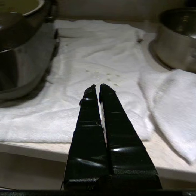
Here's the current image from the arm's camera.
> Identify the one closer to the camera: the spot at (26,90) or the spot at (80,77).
Checking the spot at (26,90) against the spot at (80,77), the one with less depth is the spot at (26,90).
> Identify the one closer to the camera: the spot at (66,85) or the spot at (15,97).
Checking the spot at (66,85) against the spot at (15,97), the one with less depth is the spot at (15,97).
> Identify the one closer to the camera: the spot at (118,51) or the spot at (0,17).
Checking the spot at (118,51) against the spot at (0,17), the one with less depth is the spot at (0,17).
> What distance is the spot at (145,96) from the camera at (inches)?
The depth of the spot at (145,96) is 17.1 inches.
